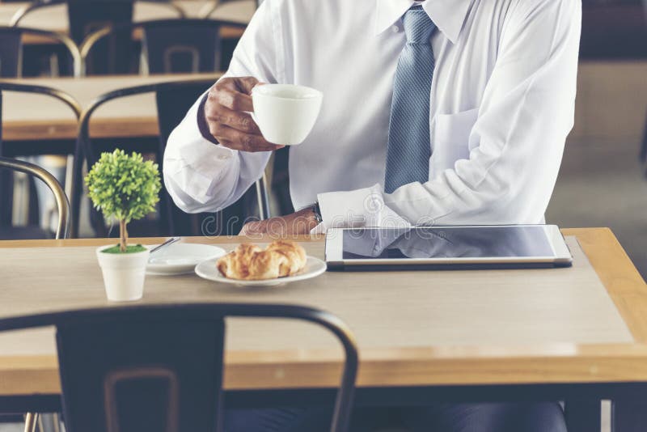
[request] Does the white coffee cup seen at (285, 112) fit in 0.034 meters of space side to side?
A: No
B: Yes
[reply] A
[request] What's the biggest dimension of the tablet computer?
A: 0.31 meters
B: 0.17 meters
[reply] A
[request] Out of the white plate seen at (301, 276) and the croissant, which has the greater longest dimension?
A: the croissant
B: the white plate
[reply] B
